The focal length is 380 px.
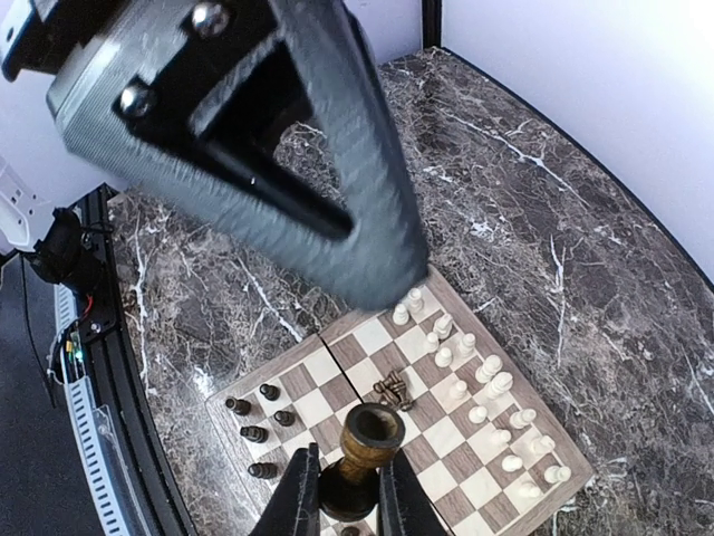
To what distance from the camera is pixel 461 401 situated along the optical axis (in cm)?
33.8

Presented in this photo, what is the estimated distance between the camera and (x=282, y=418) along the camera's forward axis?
1.091 ft

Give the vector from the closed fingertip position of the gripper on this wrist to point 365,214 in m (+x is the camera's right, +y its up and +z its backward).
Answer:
(0.003, 0.062, 0.023)

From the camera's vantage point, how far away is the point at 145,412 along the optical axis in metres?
0.39

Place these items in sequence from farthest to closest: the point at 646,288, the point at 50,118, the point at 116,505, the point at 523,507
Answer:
the point at 50,118 → the point at 646,288 → the point at 116,505 → the point at 523,507

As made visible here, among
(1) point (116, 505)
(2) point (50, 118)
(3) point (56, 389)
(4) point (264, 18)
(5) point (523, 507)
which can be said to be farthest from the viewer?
(2) point (50, 118)

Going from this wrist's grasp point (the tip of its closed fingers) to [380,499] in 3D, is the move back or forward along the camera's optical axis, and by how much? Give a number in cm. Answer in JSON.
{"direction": "back", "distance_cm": 2.0}

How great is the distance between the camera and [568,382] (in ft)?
1.15

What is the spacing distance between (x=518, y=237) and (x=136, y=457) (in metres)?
0.53

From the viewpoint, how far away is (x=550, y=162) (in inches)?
19.61

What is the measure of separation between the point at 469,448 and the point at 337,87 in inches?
13.36

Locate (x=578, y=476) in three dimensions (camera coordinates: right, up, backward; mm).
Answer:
(221, -198, -282)

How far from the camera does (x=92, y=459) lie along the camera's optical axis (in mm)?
361

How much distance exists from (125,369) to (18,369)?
238 mm

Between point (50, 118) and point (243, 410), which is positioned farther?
point (50, 118)

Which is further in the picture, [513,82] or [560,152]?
[513,82]

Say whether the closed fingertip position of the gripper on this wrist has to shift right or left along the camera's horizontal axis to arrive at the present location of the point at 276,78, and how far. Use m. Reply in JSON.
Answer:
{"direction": "left", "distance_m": 0.018}

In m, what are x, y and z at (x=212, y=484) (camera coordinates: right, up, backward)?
(-0.142, -0.227, -0.344)

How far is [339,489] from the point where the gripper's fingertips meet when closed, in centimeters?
2.2

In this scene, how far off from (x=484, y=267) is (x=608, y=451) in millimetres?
257

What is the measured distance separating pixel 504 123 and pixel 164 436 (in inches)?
25.51

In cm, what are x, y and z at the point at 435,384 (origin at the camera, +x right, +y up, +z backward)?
(8.5, -11.1, -34.9)

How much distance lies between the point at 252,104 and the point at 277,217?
0.123 ft

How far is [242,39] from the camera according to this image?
6.5cm

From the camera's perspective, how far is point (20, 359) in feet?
1.45

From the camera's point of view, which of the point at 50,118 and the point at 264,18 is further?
the point at 50,118

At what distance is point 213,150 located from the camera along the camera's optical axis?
0.255 ft
